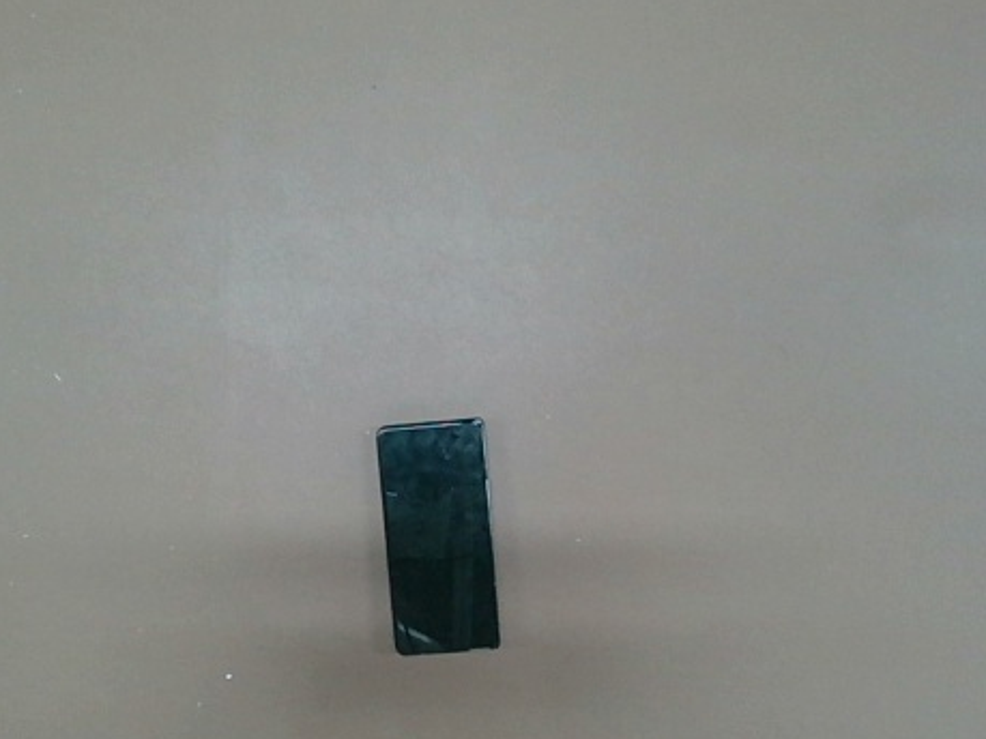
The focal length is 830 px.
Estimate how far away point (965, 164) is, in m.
0.541
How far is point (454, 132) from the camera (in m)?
0.540
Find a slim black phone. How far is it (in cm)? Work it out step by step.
Position in the image: (435, 482)
Opposite edges: (429, 424), (447, 651)
Apparent size = √((447 − 429)² + (651 − 424)²) = 228 px
True size ≈ 15.4 cm
Depth = focal length × true size ÷ apparent size = 830 × 15.4 ÷ 228 = 56.1 cm
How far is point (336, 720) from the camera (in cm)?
58.2
